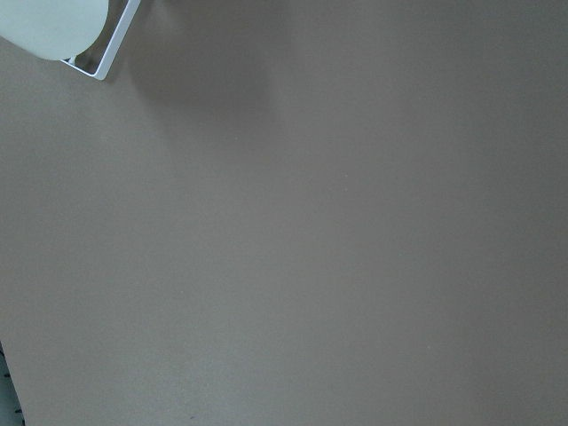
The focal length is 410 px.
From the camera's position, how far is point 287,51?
339mm

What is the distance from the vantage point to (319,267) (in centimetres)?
35.3

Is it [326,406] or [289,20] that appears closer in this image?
[289,20]

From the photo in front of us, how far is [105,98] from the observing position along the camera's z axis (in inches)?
13.97

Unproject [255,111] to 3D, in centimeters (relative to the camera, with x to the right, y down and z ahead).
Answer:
(-2.4, -8.7, 34.5)

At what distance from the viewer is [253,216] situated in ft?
1.159

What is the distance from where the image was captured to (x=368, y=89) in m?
0.337

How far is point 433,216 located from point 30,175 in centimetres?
35.2

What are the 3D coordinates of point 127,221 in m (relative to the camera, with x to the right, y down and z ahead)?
(-0.138, 0.005, 0.363)

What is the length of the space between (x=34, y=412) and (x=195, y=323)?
183 mm

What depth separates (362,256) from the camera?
34.9cm

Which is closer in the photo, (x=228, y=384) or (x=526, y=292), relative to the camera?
(x=526, y=292)

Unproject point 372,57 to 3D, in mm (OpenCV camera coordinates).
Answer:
(71, -128, 334)

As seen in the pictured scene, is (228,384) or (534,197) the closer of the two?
(534,197)

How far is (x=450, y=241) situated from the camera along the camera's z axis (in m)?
0.343

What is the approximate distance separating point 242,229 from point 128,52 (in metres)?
0.179

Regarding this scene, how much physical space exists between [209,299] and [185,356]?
57mm

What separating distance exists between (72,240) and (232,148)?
0.167 metres

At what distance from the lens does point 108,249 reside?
14.42 inches

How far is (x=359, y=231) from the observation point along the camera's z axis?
1.140 ft

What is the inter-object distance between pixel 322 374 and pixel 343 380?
0.018 meters
